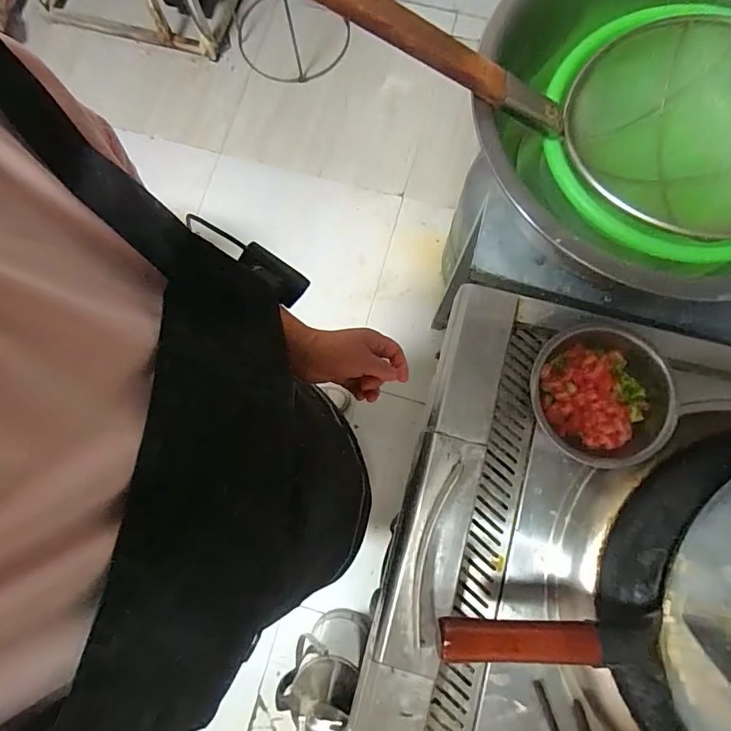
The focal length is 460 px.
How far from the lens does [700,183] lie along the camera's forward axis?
0.559 meters

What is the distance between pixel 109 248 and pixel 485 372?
16.99 inches

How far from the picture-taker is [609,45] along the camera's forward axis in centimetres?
50.2

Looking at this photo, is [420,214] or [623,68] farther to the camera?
[420,214]

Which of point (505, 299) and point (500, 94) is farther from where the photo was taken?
point (505, 299)

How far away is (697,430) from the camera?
0.547 m

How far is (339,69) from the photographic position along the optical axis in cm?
148.2

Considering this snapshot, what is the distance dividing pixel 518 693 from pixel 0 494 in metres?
0.557

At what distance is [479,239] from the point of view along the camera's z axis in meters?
0.597

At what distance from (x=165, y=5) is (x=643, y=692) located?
1960mm

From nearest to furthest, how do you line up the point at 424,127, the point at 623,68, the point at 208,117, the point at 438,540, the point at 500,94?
the point at 500,94 < the point at 438,540 < the point at 623,68 < the point at 424,127 < the point at 208,117

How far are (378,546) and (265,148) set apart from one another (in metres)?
1.285

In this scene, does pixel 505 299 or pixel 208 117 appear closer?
pixel 505 299

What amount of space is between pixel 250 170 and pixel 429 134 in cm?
56.1

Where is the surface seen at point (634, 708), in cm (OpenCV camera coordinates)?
(26.3, 33.5, 44.8)

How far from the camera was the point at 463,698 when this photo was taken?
1.671 feet

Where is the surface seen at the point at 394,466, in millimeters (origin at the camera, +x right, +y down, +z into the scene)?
(82, 282, 1283)

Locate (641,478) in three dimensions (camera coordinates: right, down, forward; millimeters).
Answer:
(307, 126, 509)

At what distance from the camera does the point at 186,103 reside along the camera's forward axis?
1546 mm

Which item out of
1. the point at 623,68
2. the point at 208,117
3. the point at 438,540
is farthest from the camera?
the point at 208,117

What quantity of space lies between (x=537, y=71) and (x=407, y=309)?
798 mm

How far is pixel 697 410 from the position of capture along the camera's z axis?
562 mm

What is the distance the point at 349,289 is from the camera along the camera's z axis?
136.5 cm
